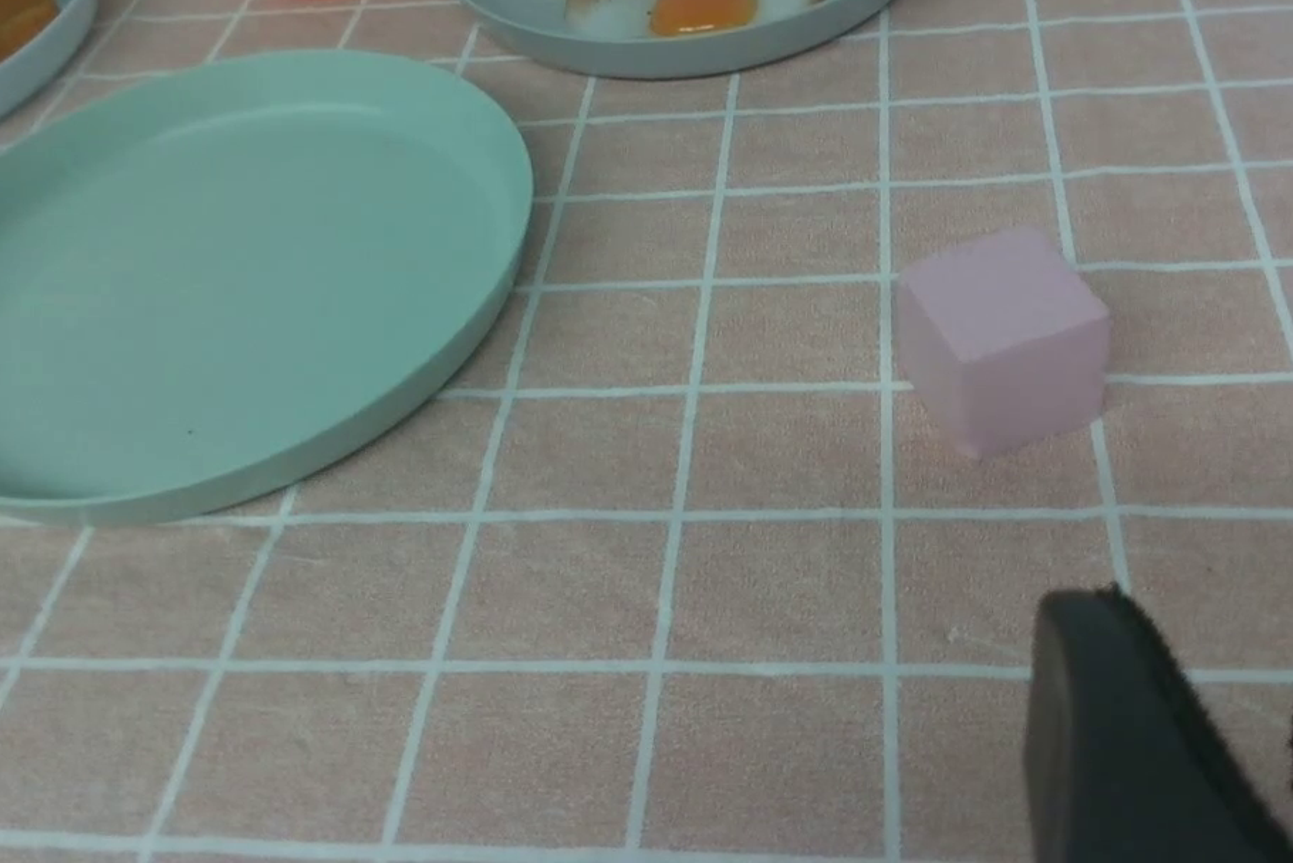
Q: Am I right that the pink cube is wider than 90 mm?
A: No
B: Yes
A: A
